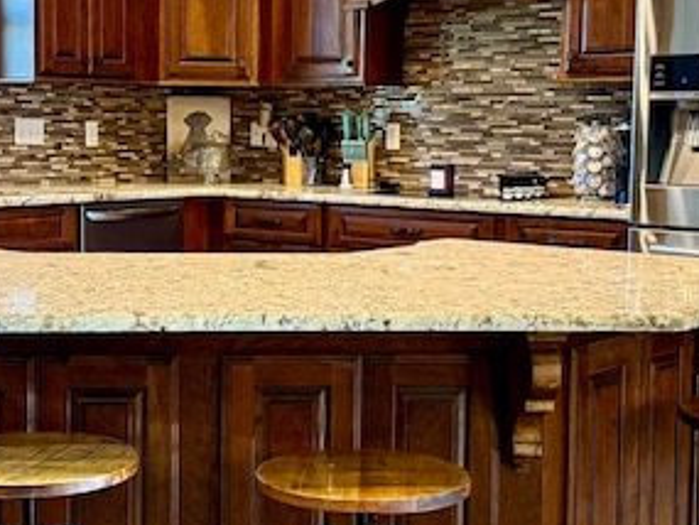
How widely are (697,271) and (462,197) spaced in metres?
2.77

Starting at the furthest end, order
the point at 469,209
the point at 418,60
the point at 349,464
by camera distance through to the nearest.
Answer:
the point at 418,60 → the point at 469,209 → the point at 349,464

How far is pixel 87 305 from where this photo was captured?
7.61ft

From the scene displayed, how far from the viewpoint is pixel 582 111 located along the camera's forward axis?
570cm

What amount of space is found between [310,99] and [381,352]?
4.07m

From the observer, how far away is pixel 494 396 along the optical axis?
2.67 meters

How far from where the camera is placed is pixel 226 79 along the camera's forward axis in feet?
20.2

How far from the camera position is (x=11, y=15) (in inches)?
227

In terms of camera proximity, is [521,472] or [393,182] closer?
[521,472]

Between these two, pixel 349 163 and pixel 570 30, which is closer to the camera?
pixel 570 30

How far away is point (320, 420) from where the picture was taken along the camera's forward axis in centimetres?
263

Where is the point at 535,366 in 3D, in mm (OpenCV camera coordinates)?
(334, 187, 2525)

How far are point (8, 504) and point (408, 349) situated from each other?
81cm

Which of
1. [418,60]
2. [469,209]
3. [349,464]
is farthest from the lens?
[418,60]

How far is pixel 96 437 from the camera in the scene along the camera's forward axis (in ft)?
7.95

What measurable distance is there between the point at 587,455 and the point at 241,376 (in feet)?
2.36

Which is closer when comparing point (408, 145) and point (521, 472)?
point (521, 472)

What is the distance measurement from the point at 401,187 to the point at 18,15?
183 cm

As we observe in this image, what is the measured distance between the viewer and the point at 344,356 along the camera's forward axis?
2.62 meters

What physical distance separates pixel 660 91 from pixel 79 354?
8.98ft

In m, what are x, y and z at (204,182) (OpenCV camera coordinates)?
(-0.69, -0.38, 6.56)

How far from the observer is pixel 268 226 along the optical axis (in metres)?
5.86

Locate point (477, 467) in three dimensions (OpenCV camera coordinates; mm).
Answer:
(242, 391, 2674)
